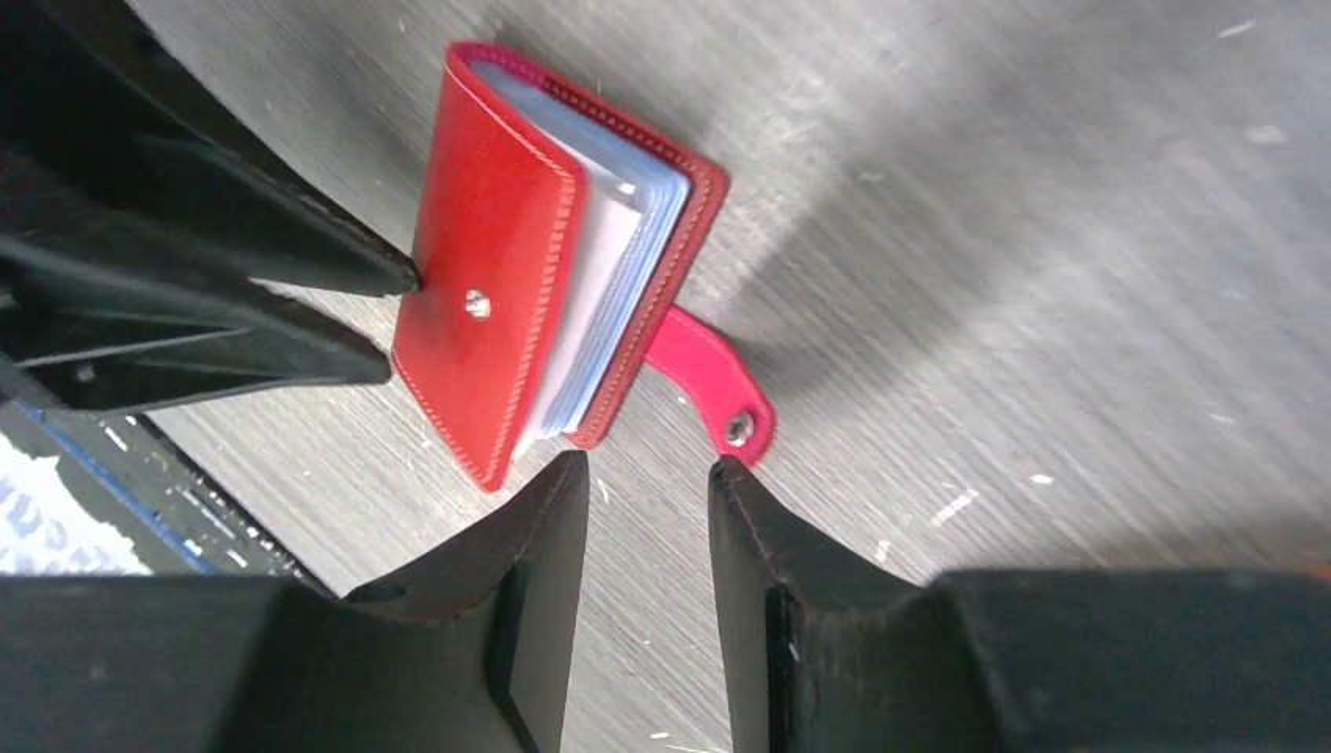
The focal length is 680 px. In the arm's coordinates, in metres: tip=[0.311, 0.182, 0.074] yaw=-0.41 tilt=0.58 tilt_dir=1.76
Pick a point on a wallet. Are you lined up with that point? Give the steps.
Wallet: pixel (570, 204)
Where the gripper would land: (715, 372)
Gap right in the image ≈ -0.019 m
Gap up in the image ≈ 0.055 m
Image right, in the arm's axes = (cos(yaw), sin(yaw)) = (cos(-0.41), sin(-0.41)) = (0.917, -0.399)
Image up, in the arm's axes = (-sin(yaw), cos(yaw)) = (0.399, 0.917)
Move = gap right · image right + gap up · image up = -0.019 · (0.917, -0.399) + 0.055 · (0.399, 0.917) = (0.005, 0.058) m
New position = tip + move = (0.311, 0.182) + (0.005, 0.058) = (0.316, 0.240) m
Length of the move = √(0.005² + 0.058²) = 0.058 m
Lined up (within 0.02 m)? 0.058 ≥ 0.02, so no
